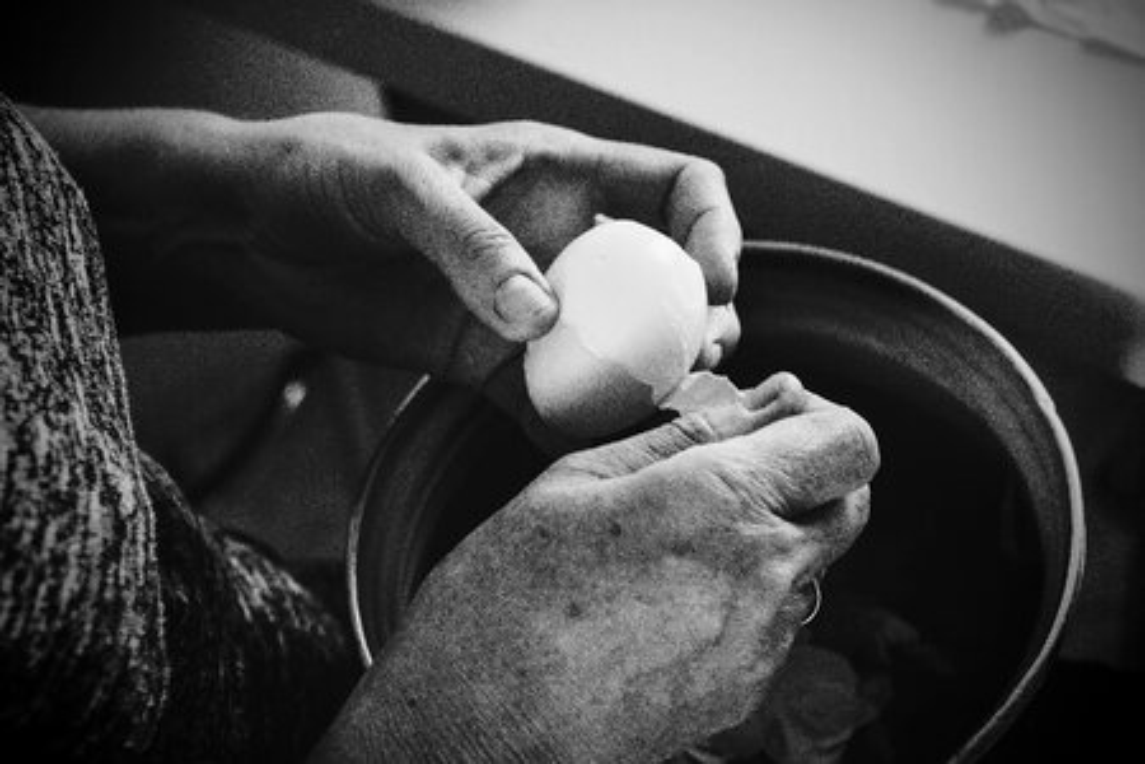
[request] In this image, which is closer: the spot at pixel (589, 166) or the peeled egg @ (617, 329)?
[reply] the peeled egg @ (617, 329)
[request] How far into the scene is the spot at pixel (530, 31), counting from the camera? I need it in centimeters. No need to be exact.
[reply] around 53 centimeters
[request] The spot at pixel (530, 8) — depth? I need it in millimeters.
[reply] around 532 millimeters
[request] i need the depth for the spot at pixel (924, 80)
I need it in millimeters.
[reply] around 506 millimeters
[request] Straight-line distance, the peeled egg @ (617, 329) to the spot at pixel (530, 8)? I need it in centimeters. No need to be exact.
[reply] around 19 centimeters
